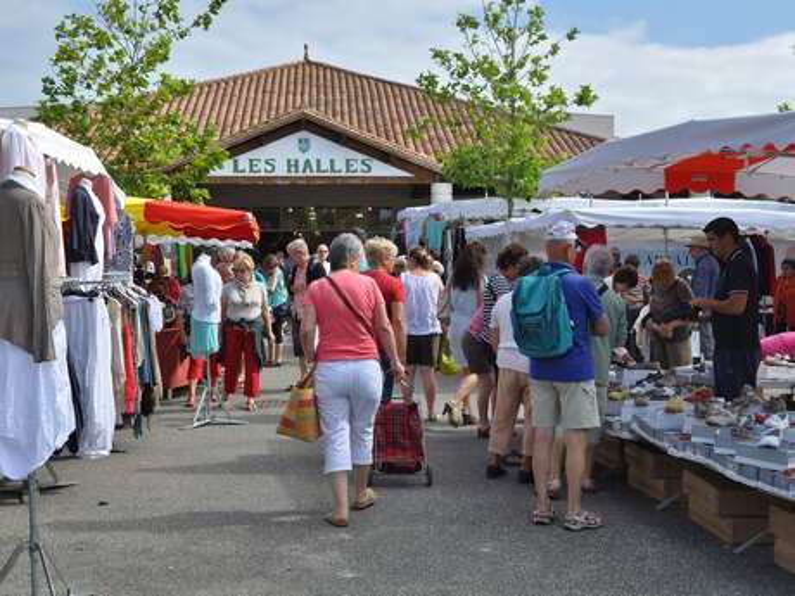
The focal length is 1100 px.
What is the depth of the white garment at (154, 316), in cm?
873.4
